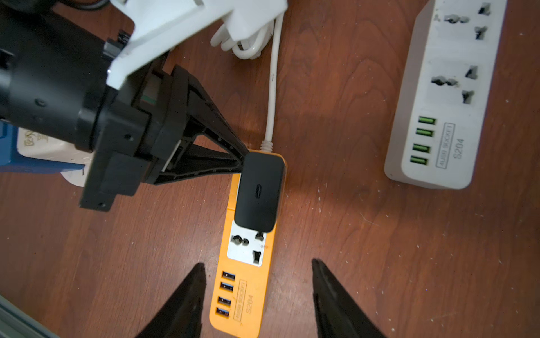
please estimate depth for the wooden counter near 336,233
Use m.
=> approximately 0.188 m
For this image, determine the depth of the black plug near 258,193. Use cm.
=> approximately 12.3 cm
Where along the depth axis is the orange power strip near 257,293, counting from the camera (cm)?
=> approximately 16.7 cm
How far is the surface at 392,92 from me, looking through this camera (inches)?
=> approximately 7.4 in
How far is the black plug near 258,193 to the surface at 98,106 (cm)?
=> approximately 9.5 cm
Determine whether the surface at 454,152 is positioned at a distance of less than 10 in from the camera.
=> yep
